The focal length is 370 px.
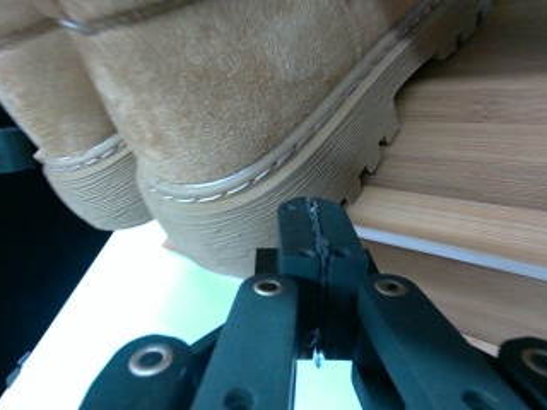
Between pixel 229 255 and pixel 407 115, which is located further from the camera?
pixel 407 115

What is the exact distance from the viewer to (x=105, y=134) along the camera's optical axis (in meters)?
0.183

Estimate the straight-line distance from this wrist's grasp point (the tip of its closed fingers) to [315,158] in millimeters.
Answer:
29

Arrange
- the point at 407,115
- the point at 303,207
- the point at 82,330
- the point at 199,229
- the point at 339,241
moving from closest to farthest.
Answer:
the point at 339,241 < the point at 303,207 < the point at 199,229 < the point at 407,115 < the point at 82,330

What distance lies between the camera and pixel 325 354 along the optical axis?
0.270ft

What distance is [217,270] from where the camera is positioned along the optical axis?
149 mm

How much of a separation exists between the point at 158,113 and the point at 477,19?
0.174 meters

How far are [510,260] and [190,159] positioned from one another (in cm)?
10.7

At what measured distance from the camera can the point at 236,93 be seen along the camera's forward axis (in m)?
0.108

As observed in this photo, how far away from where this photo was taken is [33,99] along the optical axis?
0.542 feet

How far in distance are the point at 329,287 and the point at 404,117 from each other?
126 mm

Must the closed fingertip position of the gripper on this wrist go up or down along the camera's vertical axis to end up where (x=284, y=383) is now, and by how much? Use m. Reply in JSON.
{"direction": "down", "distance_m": 0.018}

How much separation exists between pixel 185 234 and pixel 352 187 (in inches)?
2.76

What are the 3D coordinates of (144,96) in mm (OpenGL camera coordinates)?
(-36, 31, -105)

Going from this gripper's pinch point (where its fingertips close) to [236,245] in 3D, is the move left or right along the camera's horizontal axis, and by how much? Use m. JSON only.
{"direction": "left", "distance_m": 0.023}

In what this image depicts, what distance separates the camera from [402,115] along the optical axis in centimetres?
17.7

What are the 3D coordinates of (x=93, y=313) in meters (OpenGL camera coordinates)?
(-0.231, -0.139, -0.474)

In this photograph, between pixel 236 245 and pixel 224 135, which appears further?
pixel 236 245

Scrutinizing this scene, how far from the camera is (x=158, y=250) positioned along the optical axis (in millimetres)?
485

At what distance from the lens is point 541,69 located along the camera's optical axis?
15.8 cm

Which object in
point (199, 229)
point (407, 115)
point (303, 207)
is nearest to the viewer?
point (303, 207)

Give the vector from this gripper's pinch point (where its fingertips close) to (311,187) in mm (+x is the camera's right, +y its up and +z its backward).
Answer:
(5, 13, -22)

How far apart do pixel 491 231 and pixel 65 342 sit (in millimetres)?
508

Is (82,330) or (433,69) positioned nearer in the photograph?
(433,69)

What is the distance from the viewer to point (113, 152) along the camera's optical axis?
18.5cm

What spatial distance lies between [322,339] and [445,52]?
0.527 feet

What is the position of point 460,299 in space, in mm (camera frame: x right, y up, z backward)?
(147, -75, -290)
